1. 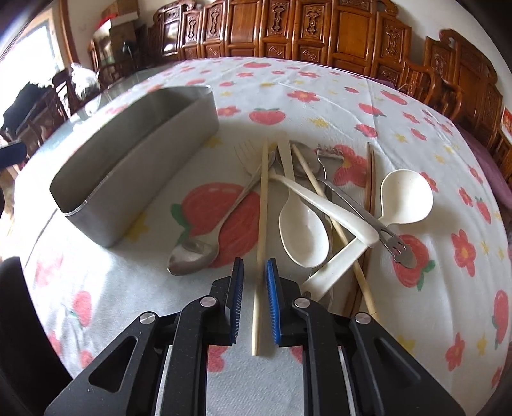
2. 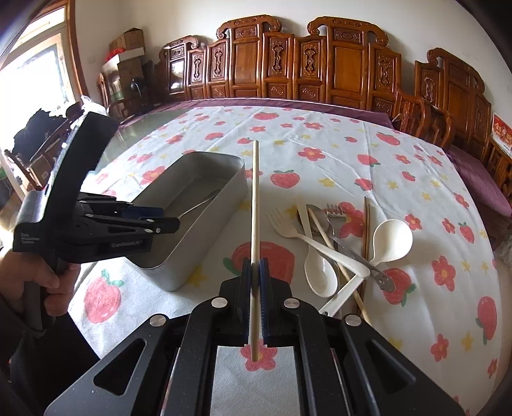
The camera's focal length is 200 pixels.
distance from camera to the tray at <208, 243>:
23.5 centimetres.
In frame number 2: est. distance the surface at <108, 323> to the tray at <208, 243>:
17.5 centimetres.
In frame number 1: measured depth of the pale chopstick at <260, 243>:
13.8 centimetres.
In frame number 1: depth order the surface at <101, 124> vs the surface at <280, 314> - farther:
The surface at <101, 124>.
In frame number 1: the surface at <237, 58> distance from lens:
51.8 centimetres.
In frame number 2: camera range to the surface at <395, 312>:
15.6 centimetres.
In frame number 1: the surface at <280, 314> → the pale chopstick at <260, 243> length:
6.8 centimetres.
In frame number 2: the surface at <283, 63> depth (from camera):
100.2 centimetres.
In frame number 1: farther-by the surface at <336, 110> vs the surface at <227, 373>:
16.7 centimetres.
